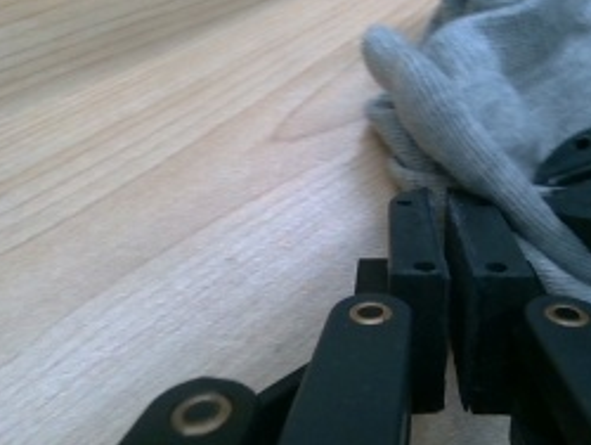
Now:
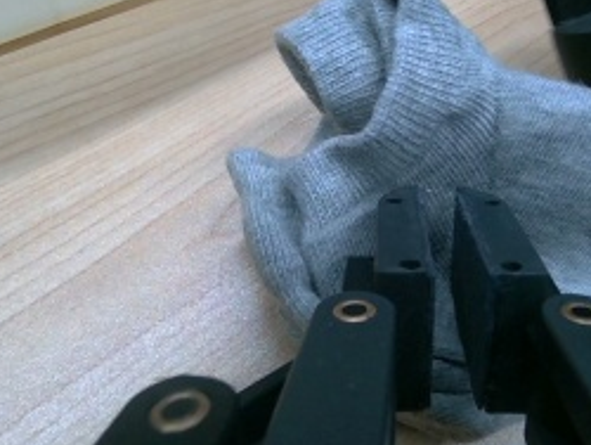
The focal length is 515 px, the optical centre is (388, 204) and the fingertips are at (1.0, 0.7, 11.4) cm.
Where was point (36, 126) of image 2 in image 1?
[110, 38]
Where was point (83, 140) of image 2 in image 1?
[154, 52]
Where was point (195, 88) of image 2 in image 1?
[255, 10]
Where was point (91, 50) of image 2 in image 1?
out of view
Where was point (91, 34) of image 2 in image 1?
out of view
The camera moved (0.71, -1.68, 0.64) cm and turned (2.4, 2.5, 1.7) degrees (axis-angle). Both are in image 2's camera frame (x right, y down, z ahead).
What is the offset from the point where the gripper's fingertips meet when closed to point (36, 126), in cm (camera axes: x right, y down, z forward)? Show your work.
In image 1: (110, 38)
Lens distortion: small
With the camera's turn undone = (110, 38) rotated by (-2.4, -2.5, -1.7) degrees = (79, 66)
Shift in y = 66 - 126 = -60 px
Pixels from centre = 66 - 204 = -138 px
Depth = (focal length * move down - pixels from centre * move ahead) / shift = (515 * (-1.68) - (-138) * 0.64) / (-60) = (-865.2 - (-88.32)) / (-60) = -776.88 / (-60) = 12.9 cm
Right of the camera = (x - centre x) * depth / focal length = (36 - 388) * 12.9 / 515 = -8.8 cm
Down from the camera = (y - centre y) * depth / focal length = (126 - 204) * 12.9 / 515 = -2.0 cm
Offset = (right, down, depth) - fingertips = (-8.8, -2.0, 12.9) - (1.0, 0.7, 11.4) = (-9.8, -2.7, 1.5) cm
Would the fingertips close on that exact spot? no
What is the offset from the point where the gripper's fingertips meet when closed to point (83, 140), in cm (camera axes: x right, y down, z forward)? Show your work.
In image 1: (154, 52)
Lens distortion: small
With the camera's turn undone = (154, 52) rotated by (-2.4, -2.5, -1.7) degrees = (125, 80)
Shift in y = 80 - 140 = -60 px
Pixels from centre = 80 - 204 = -124 px
Depth = (focal length * move down - pixels from centre * move ahead) / shift = (515 * (-1.68) - (-124) * 0.64) / (-60) = (-865.2 - (-79.36)) / (-60) = -785.84 / (-60) = 13.1 cm
Right of the camera = (x - centre x) * depth / focal length = (83 - 388) * 13.1 / 515 = -7.8 cm
Down from the camera = (y - centre y) * depth / focal length = (140 - 204) * 13.1 / 515 = -1.6 cm
Offset = (right, down, depth) - fingertips = (-7.8, -1.6, 13.1) - (1.0, 0.7, 11.4) = (-8.8, -2.3, 1.7) cm
Would the fingertips close on that exact spot? no
